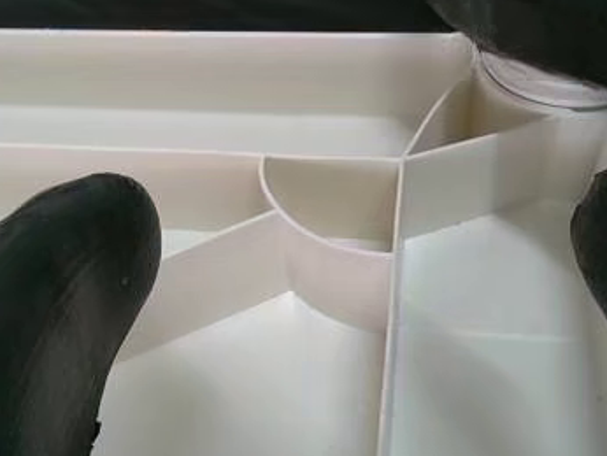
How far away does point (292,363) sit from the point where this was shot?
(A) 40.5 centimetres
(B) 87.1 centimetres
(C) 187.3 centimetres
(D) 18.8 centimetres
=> D
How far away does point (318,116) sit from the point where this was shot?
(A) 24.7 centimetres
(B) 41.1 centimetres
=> A
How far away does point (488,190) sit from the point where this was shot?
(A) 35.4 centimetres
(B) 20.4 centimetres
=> B
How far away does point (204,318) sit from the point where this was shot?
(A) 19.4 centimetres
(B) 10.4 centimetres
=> A
